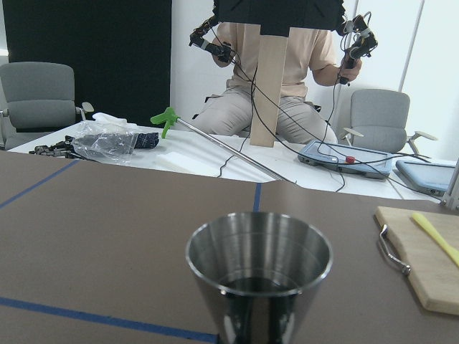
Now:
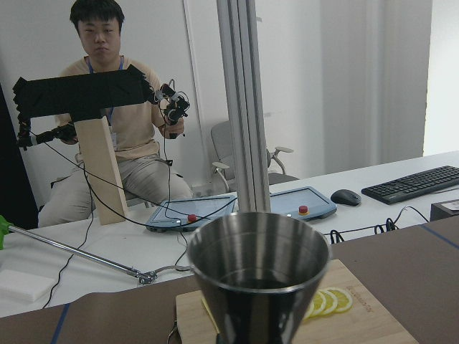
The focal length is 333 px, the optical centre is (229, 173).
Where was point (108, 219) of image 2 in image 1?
[258, 141]
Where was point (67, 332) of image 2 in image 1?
[267, 202]
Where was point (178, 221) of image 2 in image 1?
[334, 159]
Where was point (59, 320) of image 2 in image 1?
[255, 191]
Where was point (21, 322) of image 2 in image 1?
[219, 183]
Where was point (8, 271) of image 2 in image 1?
[177, 154]
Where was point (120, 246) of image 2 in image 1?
[273, 165]
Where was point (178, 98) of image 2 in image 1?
[368, 34]
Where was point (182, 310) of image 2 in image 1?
[391, 219]
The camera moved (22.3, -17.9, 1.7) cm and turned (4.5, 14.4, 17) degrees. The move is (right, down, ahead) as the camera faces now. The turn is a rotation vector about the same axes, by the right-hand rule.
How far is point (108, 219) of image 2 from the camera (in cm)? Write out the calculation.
Same point in image 1: (258, 141)
Lens distortion: small
Without the rotation = (258, 141) rotated by (-4.5, -14.4, -17) degrees = (168, 172)
Shift in x = 168 − 108 = 60 px
Pixels from centre = 168 − 229 = -61 px
Depth = (focal length × move right − pixels from centre × move ahead) / shift = (333 × 22.3 − (-61) × 1.7) / 60 = (7425.9 − (-103.7)) / 60 = 7529.6 / 60 = 125.5 cm
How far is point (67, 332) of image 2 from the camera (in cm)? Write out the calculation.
Same point in image 1: (267, 202)
Lens distortion: small
Without the rotation = (267, 202) rotated by (-4.5, -14.4, -17) degrees = (195, 228)
Shift in x = 195 − 67 = 128 px
Pixels from centre = 195 − 229 = -34 px
Depth = (focal length × move right − pixels from centre × move ahead) / shift = (333 × 22.3 − (-34) × 1.7) / 128 = (7425.9 − (-57.8)) / 128 = 7483.7 / 128 = 58.5 cm
